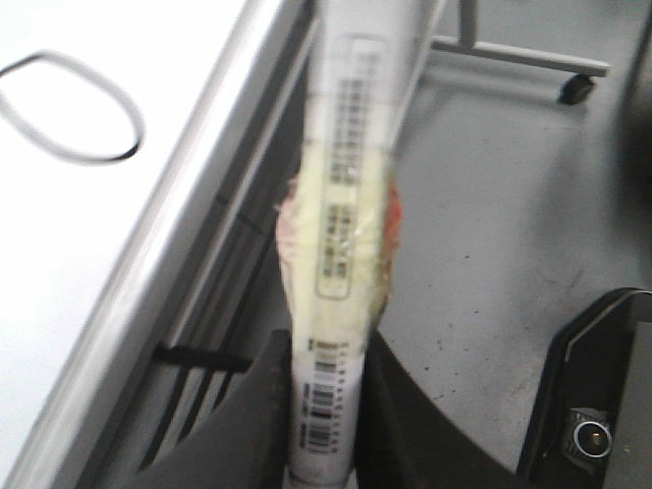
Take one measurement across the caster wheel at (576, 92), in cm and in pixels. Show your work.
True size: about 5.6 cm
Edge pixels: (566, 82), (585, 100)
Apparent size = sqrt((585 - 566)^2 + (100 - 82)^2) = 26 px
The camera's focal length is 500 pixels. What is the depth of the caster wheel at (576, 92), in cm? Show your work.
Distance from the camera = focal length * true size / apparent size = 500 * 5.6 / 26 = 107.7 cm
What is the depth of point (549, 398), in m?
0.839
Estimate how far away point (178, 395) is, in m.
0.374
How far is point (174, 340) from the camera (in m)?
0.359
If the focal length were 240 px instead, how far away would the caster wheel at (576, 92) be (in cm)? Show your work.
Distance from the camera = focal length * true size / apparent size = 240 * 5.6 / 26 = 51.7 cm
